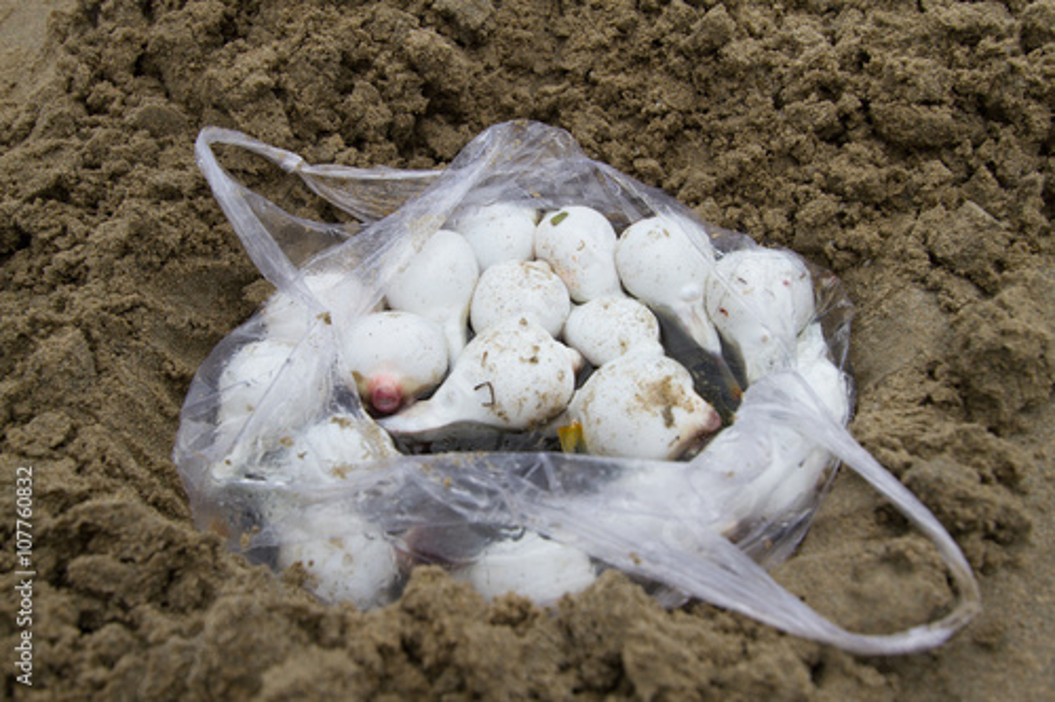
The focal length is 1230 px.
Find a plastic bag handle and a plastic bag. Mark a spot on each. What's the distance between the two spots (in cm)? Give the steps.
Plastic bag handle: at (745, 574), depth ≈ 50.1 cm
Plastic bag: at (503, 490), depth ≈ 53.0 cm
Difference across the image ≈ 10.4 cm
Depth difference = 53.0 − 50.1 = 2.9 cm
Total distance = √(difference across the image² + depth difference²) = √(10.4² + 2.9²) = 10.8 cm
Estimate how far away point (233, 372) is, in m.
0.596
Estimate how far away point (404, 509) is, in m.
0.536
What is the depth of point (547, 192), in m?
0.676
